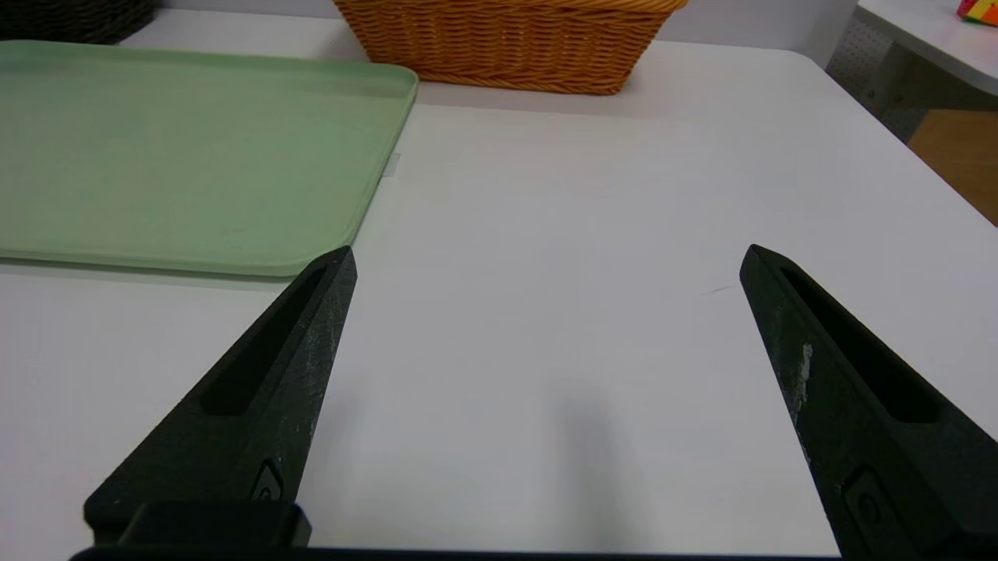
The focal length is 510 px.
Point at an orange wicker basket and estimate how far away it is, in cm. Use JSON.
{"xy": [506, 43], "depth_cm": 40.4}
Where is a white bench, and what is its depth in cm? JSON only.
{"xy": [592, 233], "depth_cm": 29.6}
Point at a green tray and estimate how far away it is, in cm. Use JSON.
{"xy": [180, 155], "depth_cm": 33.4}
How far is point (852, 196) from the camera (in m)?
0.340
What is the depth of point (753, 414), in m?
0.212
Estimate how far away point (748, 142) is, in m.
0.390
